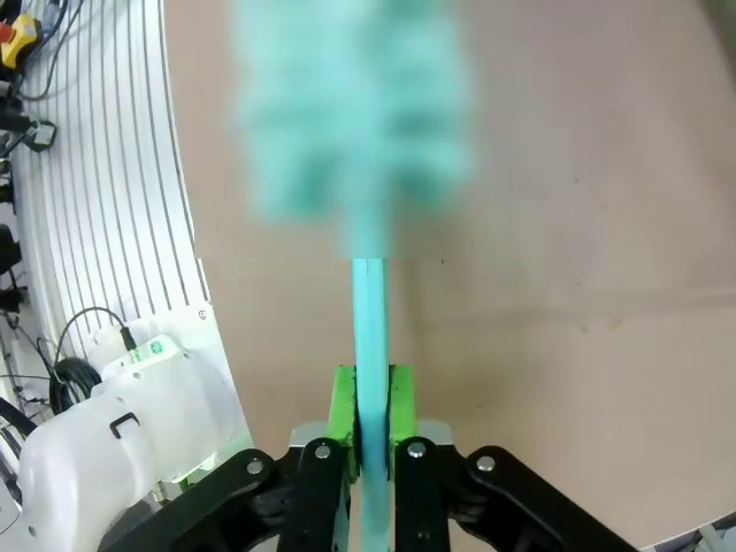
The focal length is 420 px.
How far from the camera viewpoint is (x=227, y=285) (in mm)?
306

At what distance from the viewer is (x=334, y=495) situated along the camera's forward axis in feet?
0.28

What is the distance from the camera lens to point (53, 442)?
10.42 inches

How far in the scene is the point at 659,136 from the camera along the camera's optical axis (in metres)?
0.23

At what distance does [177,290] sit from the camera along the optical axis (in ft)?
1.58

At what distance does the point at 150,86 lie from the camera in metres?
0.46

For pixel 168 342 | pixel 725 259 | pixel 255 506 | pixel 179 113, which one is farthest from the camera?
pixel 168 342

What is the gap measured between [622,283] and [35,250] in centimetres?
80.4

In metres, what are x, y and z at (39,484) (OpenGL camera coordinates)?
(-0.275, -0.168, -0.238)

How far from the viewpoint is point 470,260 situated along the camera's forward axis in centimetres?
26.5

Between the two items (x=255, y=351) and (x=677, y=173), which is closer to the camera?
(x=677, y=173)

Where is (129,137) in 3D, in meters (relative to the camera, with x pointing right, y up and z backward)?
(-0.327, 0.200, -0.478)

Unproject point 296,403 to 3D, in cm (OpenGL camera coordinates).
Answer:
(-5.5, -9.1, -30.5)

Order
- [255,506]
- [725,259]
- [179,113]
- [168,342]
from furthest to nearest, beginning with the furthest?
[168,342]
[179,113]
[725,259]
[255,506]

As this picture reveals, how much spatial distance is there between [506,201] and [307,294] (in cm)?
15.1

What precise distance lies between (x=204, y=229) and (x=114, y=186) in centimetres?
30.7

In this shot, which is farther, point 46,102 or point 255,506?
point 46,102

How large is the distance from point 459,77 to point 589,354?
0.683ft

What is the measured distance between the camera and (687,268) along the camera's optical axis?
231 millimetres

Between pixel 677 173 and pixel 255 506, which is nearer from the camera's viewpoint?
pixel 255 506

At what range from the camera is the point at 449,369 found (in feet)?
0.91

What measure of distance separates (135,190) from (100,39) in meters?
0.28

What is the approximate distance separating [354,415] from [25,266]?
748 millimetres
